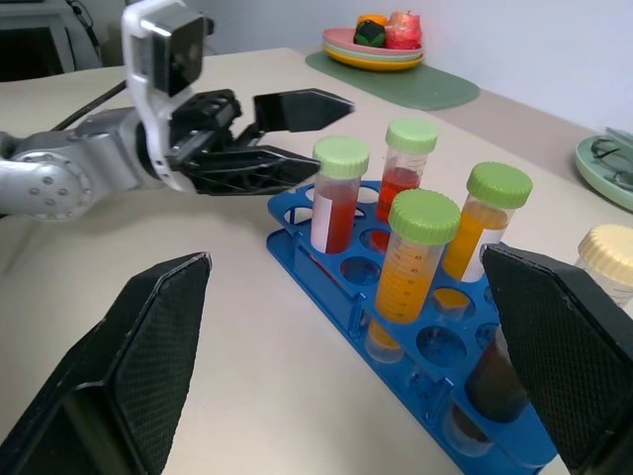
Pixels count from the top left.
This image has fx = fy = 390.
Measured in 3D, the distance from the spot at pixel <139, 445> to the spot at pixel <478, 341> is 21.8 cm.
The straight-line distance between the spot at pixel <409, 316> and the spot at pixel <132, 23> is 22.2 cm.
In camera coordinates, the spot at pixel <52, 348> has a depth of 25.2 cm.
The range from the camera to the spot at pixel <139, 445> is 6.3 cm.
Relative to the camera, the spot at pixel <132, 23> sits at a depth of 20.4 cm.
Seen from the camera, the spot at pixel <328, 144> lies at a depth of 23.9 cm.
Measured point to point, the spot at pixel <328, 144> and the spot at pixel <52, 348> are 22.2 cm apart.
